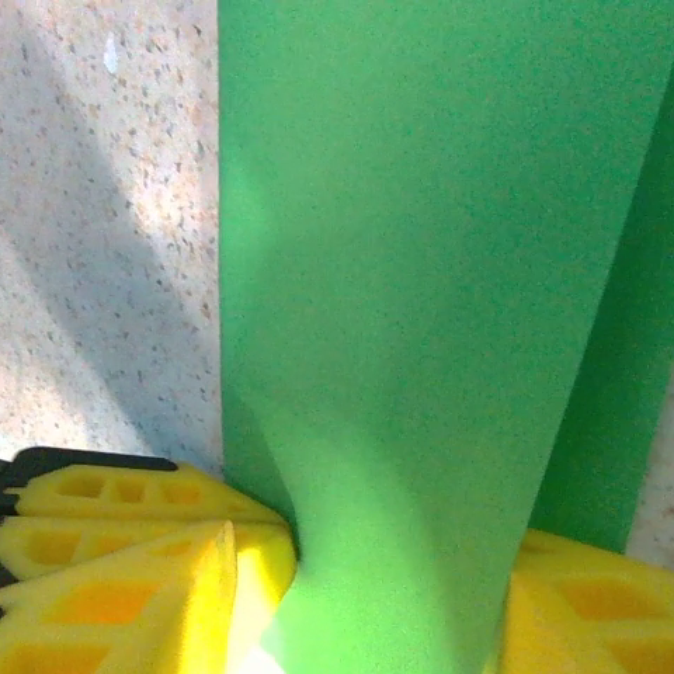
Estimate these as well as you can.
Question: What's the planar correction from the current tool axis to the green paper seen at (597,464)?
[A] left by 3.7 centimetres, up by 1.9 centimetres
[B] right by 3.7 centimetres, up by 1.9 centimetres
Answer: [B]

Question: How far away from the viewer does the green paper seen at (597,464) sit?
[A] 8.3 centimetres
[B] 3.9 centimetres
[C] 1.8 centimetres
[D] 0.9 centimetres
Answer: [A]

